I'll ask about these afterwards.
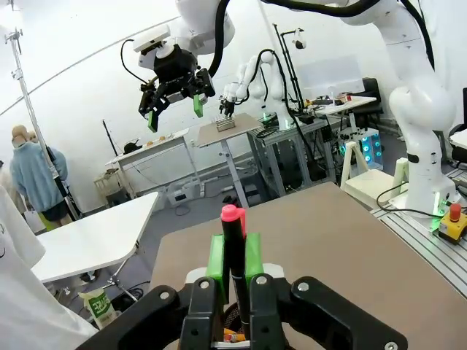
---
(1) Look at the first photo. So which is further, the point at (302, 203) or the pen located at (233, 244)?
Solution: The point at (302, 203).
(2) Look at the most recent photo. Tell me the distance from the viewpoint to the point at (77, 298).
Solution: Roughly 2.15 meters.
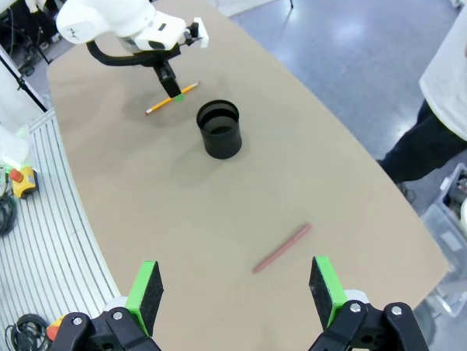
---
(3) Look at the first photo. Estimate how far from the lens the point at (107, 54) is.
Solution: Roughly 3.43 meters.
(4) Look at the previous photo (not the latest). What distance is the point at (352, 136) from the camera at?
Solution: Roughly 2.57 meters.
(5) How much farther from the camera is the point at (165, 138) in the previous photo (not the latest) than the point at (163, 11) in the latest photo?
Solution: 2.65 meters.
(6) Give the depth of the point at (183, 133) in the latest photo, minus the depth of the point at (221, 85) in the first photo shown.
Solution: -3.24 meters.
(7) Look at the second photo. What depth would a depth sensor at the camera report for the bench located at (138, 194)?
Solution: Roughly 0.58 meters.
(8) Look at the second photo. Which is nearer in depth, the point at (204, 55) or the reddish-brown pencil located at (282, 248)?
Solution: The reddish-brown pencil located at (282, 248).
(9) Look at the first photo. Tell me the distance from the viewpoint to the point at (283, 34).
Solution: Roughly 2.63 meters.
